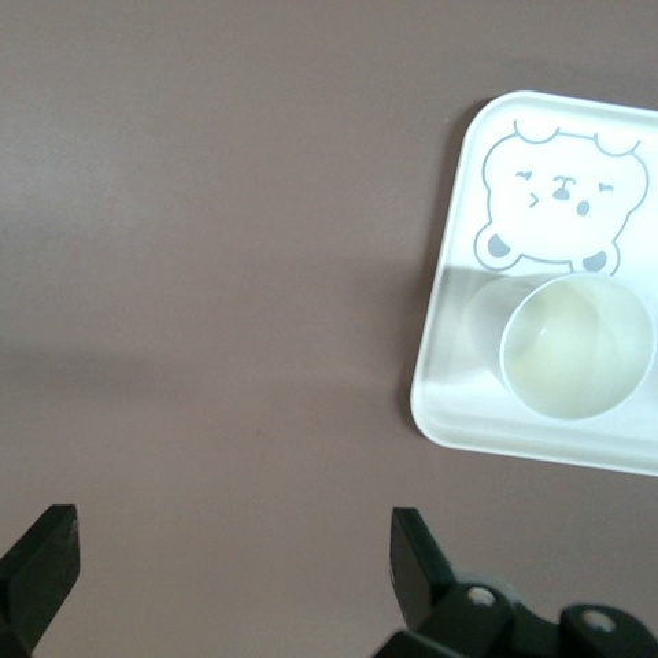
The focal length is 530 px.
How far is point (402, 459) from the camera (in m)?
0.362
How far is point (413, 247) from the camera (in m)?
0.334
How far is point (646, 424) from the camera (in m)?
0.354
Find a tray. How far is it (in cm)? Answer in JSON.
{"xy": [647, 443], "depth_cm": 35.6}
